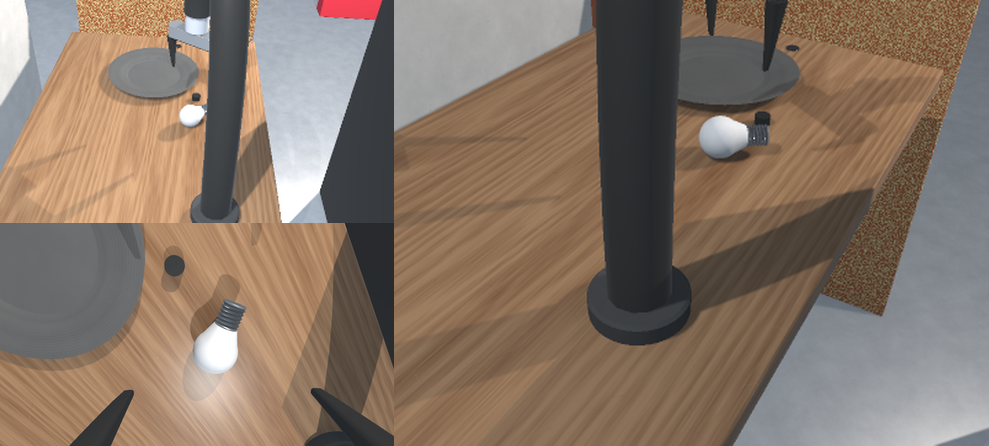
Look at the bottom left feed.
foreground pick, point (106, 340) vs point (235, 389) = point (106, 340)
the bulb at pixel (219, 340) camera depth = 7.7 inches
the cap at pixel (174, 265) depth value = 7.8 inches
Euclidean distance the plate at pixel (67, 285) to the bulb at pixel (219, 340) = 6.8 inches
